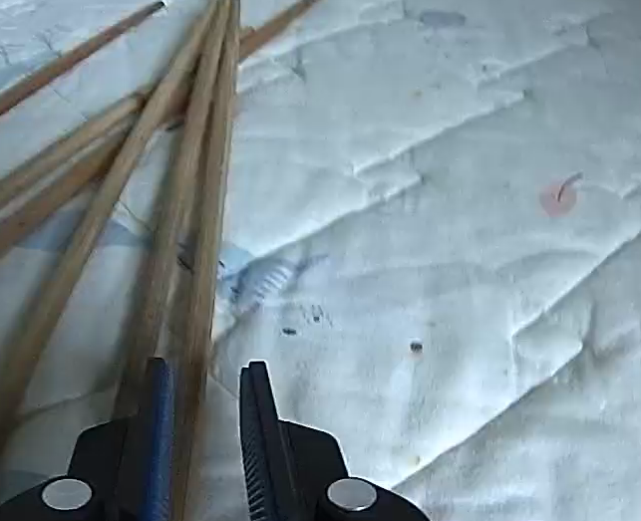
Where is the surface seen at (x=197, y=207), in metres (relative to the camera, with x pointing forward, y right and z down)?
(0.181, -0.037, -0.016)

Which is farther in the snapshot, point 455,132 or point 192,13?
point 192,13

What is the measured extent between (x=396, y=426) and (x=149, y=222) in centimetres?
9.4

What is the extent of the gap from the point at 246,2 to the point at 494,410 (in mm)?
225

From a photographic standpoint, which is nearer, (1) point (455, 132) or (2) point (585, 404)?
(2) point (585, 404)

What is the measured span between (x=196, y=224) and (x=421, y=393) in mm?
81

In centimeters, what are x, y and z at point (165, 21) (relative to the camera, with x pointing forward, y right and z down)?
(26.5, -6.9, -11.2)

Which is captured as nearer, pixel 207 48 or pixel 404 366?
pixel 404 366

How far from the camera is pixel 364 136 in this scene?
0.21 m

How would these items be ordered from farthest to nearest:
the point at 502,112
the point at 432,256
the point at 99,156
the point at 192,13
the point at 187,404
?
the point at 192,13, the point at 502,112, the point at 99,156, the point at 432,256, the point at 187,404

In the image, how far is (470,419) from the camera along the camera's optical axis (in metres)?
0.14

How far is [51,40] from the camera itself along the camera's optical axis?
252mm

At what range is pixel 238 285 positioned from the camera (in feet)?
0.54

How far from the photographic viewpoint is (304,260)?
17.2cm

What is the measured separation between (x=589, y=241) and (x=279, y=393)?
0.11 metres

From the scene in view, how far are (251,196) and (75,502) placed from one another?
0.13 metres

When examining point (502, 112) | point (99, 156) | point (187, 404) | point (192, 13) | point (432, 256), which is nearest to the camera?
point (187, 404)

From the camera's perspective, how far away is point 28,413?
0.13 metres

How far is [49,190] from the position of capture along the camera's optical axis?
184 mm

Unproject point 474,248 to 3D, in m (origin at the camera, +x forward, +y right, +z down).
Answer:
(0.178, 0.046, -0.003)

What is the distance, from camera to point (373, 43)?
0.843ft

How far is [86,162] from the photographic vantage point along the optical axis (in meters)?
0.19

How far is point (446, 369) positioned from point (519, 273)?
41 mm
